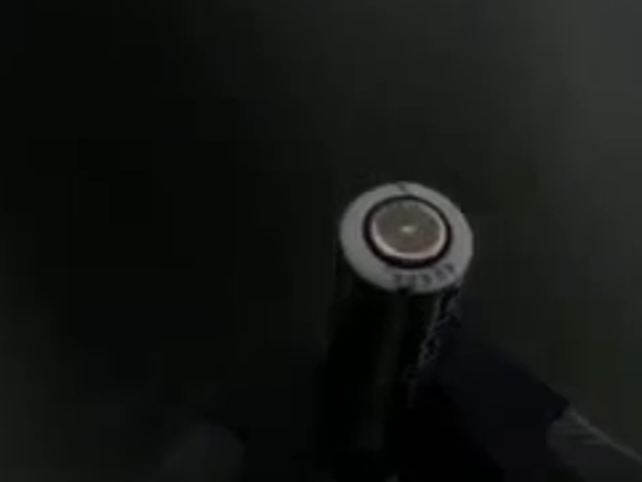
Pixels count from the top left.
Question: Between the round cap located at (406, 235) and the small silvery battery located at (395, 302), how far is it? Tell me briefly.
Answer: Somewhere around 0.6 cm.

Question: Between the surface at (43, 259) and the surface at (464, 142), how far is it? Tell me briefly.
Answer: Somewhere around 11.7 cm.

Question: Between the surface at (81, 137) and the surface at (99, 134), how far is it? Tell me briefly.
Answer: Somewhere around 0.5 cm.

